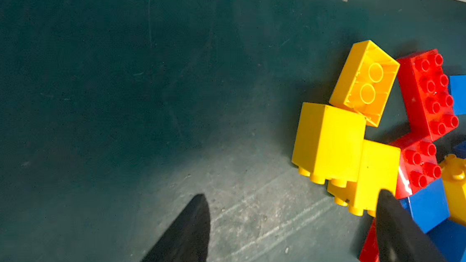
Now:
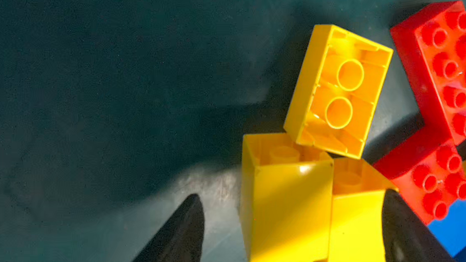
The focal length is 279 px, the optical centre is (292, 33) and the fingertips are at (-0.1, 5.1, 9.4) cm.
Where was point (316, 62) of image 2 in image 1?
[358, 59]
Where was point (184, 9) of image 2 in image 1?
[283, 15]
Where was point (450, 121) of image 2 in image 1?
[429, 123]
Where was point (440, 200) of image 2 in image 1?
[422, 175]
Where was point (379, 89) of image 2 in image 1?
[391, 85]
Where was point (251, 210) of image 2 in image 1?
[315, 134]
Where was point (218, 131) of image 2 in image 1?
[287, 94]
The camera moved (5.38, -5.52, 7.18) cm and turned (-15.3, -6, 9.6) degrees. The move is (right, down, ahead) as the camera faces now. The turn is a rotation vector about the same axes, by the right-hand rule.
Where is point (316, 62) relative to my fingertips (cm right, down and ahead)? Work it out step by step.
In image 1: (358, 59)
Lens distortion: small
Without the rotation = (358, 59) rotated by (15.3, 6, -9.6) degrees = (388, -31)
Shift in y = -31 - 62 = -93 px
Pixels from centre = -31 - 33 = -64 px
Depth = (focal length * move down - pixels from centre * move ahead) / shift = (279 * (-5.52) - (-64) * 7.18) / (-93) = (-1540.08 - (-459.52)) / (-93) = -1080.56 / (-93) = 11.6 cm
Right of the camera = (x - centre x) * depth / focal length = (316 - 292) * 11.6 / 279 = 1.0 cm
Down from the camera = (y - centre y) * depth / focal length = (62 - 33) * 11.6 / 279 = 1.2 cm
Offset = (right, down, depth) - fingertips = (1.0, 1.2, 11.6) - (-0.1, 5.1, 9.4) = (1.1, -3.9, 2.2) cm
If I closed now, would that point be between the fingertips? no
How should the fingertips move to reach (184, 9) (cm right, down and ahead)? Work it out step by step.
In image 1: (283, 15)
Lens distortion: small
Without the rotation = (283, 15) rotated by (15.3, 6, -9.6) degrees = (303, -63)
Shift in x = 303 - 184 = 119 px
Pixels from centre = 303 - 292 = 11 px
Depth = (focal length * move right - pixels from centre * move ahead) / shift = (279 * 5.38 - 11 * 7.18) / 119 = (1501.02 - 78.98) / 119 = 1422.04 / 119 = 11.9 cm
Right of the camera = (x - centre x) * depth / focal length = (184 - 292) * 11.9 / 279 = -4.6 cm
Down from the camera = (y - centre y) * depth / focal length = (9 - 33) * 11.9 / 279 = -1.0 cm
Offset = (right, down, depth) - fingertips = (-4.6, -1.0, 11.9) - (-0.1, 5.1, 9.4) = (-4.5, -6.1, 2.5) cm
If I closed now, would that point be between the fingertips? no
